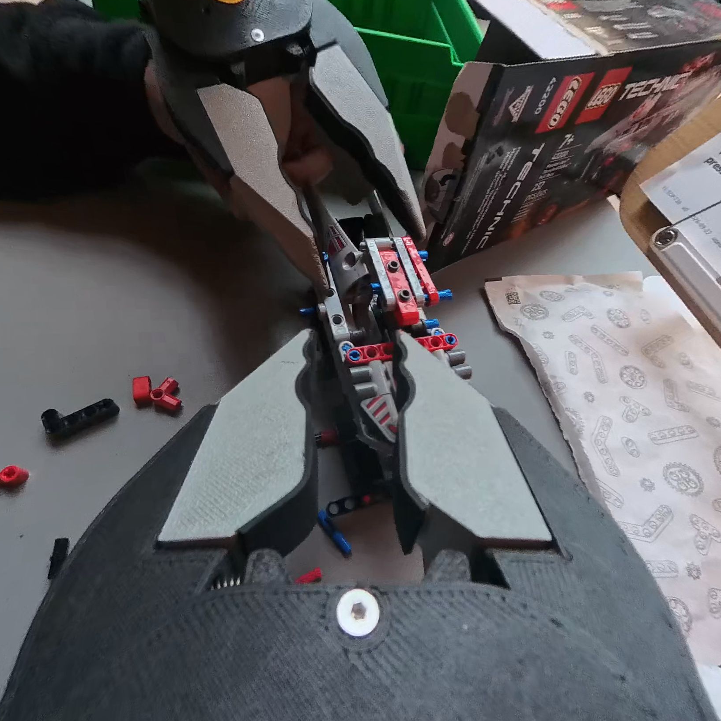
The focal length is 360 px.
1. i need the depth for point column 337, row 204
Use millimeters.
316 mm
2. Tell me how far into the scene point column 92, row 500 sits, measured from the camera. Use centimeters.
17.1 cm
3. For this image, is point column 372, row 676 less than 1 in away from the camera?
no
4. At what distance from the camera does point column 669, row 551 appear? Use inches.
7.7 in
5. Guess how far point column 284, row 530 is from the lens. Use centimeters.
6.8 cm
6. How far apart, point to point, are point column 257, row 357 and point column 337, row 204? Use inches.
6.6 in
